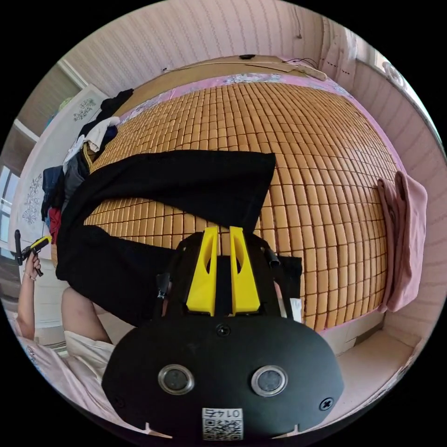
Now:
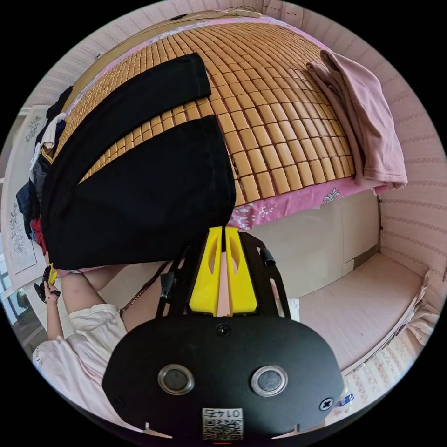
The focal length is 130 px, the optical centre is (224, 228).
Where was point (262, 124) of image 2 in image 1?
[337, 266]
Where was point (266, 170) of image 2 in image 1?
[325, 310]
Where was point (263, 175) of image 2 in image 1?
[322, 314]
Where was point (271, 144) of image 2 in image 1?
[337, 287]
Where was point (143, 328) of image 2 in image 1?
on the gripper
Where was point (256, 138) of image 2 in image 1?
[328, 281]
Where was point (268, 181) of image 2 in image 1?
[324, 319]
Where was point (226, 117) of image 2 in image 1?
[312, 253]
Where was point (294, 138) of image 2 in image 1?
[354, 281]
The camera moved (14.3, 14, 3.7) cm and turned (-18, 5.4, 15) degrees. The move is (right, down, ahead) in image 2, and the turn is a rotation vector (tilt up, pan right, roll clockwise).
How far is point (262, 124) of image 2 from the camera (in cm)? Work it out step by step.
Match in image 1: (337, 266)
Lens distortion: too large to triangulate
Depth by eye ≈ 18.7 cm
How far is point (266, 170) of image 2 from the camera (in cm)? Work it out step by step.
Match in image 1: (325, 310)
Lens distortion: too large to triangulate
Depth by eye ≈ 20.2 cm
